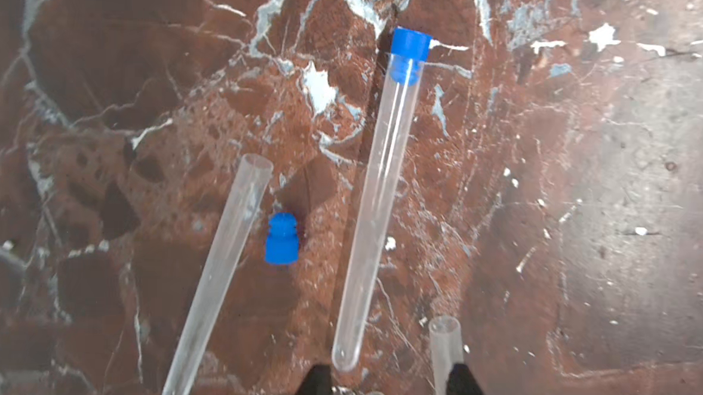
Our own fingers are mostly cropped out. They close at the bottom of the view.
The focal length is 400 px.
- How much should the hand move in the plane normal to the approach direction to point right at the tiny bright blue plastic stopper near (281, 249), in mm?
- In the gripper frame, pointing the fingers straight at the tiny bright blue plastic stopper near (281, 249) calls for a shift of 51 millimetres left and 35 millimetres down.
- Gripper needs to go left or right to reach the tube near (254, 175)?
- Hmm, left.
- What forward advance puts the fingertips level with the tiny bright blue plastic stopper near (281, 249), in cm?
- The tiny bright blue plastic stopper near (281, 249) is 8.9 centimetres ahead.
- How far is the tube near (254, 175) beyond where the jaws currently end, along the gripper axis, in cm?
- 10.5 centimetres or so.
